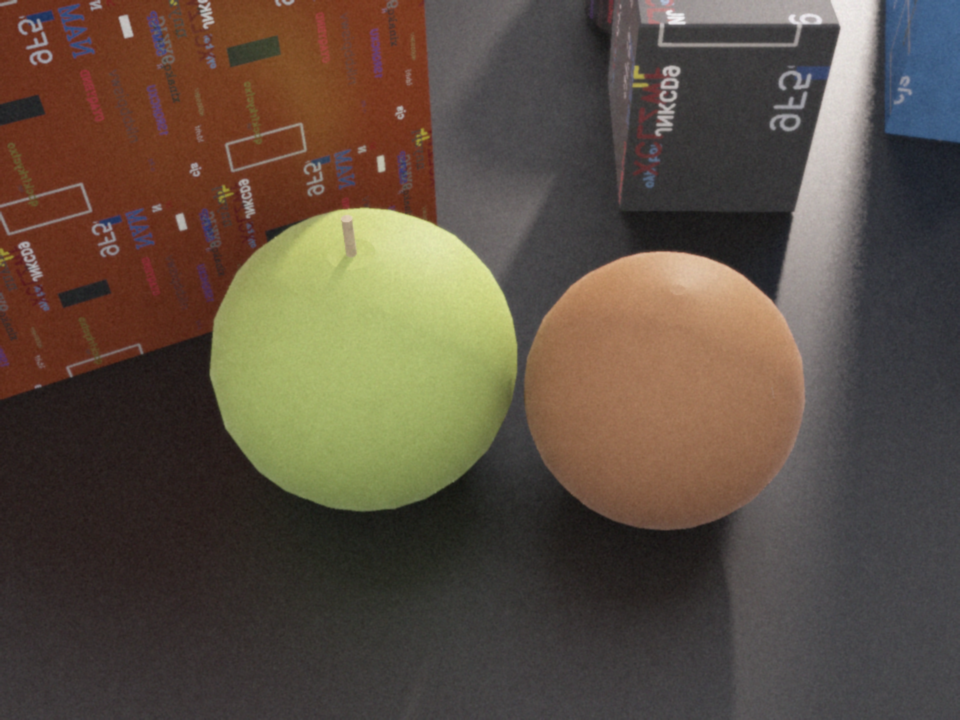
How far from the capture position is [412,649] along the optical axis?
9.87 inches

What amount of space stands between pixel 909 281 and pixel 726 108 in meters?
0.079

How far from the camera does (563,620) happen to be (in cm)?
25.5

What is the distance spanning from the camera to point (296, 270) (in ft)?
0.789

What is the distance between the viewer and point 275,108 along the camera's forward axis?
281 mm

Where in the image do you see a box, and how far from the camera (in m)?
[717, 101], 0.326 m

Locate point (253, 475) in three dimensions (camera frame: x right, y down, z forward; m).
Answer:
(-0.061, 0.031, 0.286)

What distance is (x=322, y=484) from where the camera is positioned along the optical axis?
0.801 feet

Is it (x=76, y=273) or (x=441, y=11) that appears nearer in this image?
(x=76, y=273)

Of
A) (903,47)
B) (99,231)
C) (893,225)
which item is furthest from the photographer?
(903,47)

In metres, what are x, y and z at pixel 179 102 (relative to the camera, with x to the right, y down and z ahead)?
(-0.075, -0.064, 0.268)

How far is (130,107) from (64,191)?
0.028m

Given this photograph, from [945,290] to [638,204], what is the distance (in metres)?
0.099

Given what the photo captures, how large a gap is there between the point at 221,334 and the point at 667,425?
103 mm

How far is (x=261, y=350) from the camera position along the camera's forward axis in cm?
23.6

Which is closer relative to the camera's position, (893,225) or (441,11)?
(893,225)

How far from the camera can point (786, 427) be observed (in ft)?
0.782

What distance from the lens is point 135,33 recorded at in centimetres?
25.1
